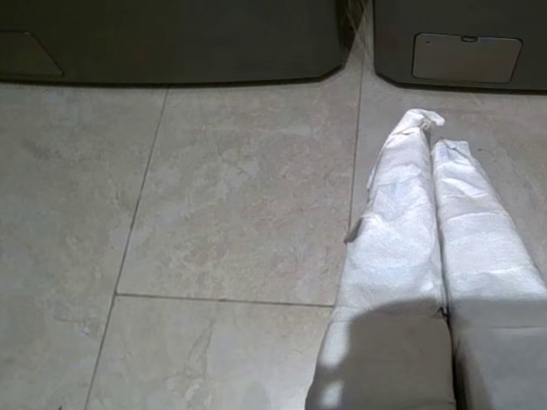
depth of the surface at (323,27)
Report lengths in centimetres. 94.5
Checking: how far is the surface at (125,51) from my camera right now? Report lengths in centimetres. 103.4
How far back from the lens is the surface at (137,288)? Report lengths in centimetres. 98.5
